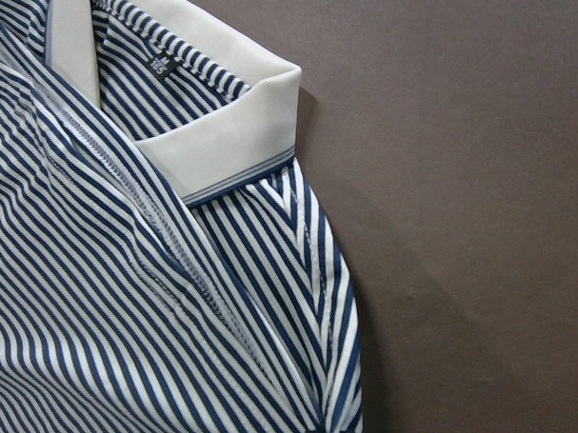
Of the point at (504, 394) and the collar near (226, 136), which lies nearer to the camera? The point at (504, 394), it seems.
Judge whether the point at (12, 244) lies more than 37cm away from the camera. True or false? false
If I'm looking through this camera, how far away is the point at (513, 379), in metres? Estimated at 0.161m.
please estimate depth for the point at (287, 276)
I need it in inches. Roughly 7.5in from the viewpoint.
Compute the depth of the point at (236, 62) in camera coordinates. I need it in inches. I'd say 8.5in.
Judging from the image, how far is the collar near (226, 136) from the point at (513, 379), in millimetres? Around 155mm, point to point.
